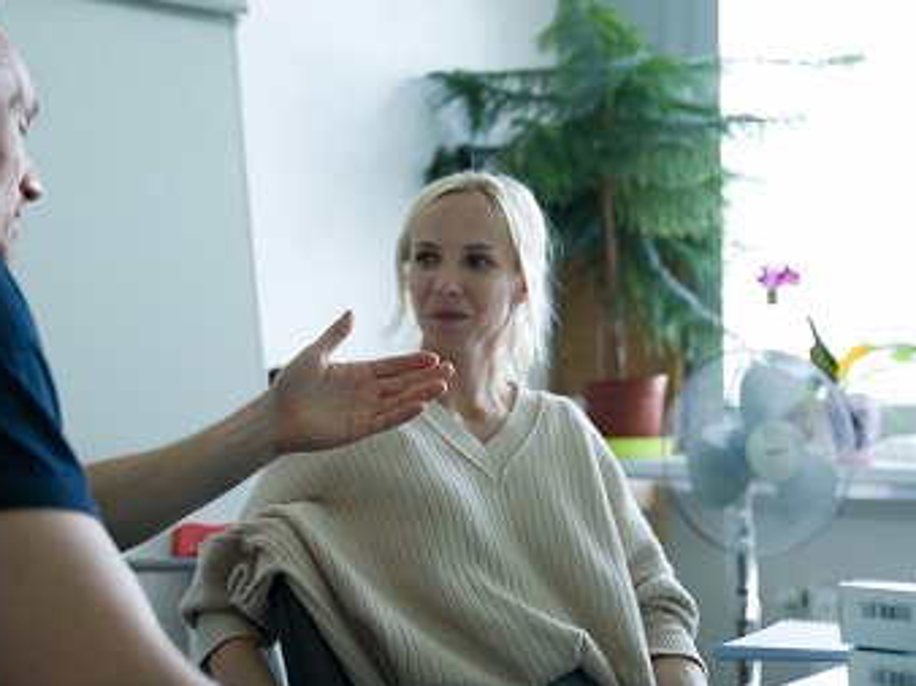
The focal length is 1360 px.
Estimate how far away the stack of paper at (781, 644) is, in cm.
172.0
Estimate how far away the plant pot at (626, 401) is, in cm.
356.2
